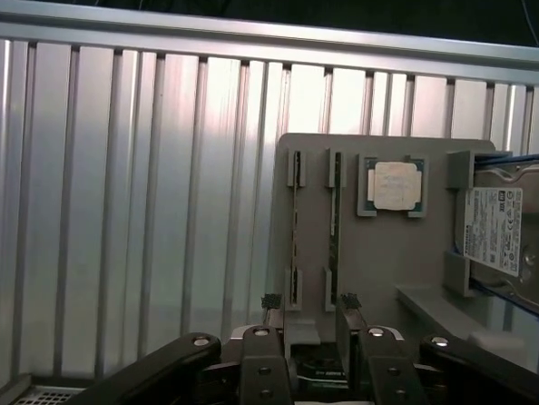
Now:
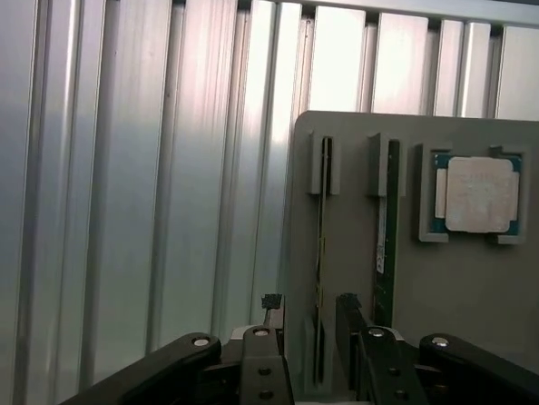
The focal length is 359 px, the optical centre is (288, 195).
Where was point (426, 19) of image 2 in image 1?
[363, 71]
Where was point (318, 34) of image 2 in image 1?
[293, 82]
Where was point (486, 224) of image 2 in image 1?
[400, 205]
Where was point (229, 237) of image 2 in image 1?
[236, 214]
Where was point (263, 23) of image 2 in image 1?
[257, 74]
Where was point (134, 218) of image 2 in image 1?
[175, 202]
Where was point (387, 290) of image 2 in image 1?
[335, 245]
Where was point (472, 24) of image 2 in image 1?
[394, 75]
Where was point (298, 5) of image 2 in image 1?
[280, 64]
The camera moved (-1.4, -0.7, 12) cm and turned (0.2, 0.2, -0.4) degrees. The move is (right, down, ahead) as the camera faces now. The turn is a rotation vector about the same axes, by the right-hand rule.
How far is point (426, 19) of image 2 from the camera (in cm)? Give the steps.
In image 1: (363, 71)
Lens distortion: small
Corrected for the turn = (363, 71) rotated by (-0.2, -0.2, 0.4) degrees = (362, 73)
Disparity in x = 362 - 426 = -64 px
Pixels from centre = 362 - 288 = 74 px
Depth = (focal length × move right - pixels from centre × move ahead) / disparity = (359 × (-1.4) - 74 × 12) / (-64) = (-502.6 - 888) / (-64) = -1390.6 / (-64) = 21.7 cm
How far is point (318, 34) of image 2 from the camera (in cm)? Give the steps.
In image 1: (293, 82)
Lens distortion: small
Corrected for the turn = (293, 82) rotated by (-0.2, -0.2, 0.4) degrees = (293, 83)
Disparity in y = 83 - 34 = 49 px
Pixels from centre = 83 - 195 = -112 px
Depth = (focal length × move down - pixels from centre × move ahead) / disparity = (359 × (-0.7) - (-112) × 12) / 49 = (-251.3 - (-1344)) / 49 = 1092.7 / 49 = 22.3 cm
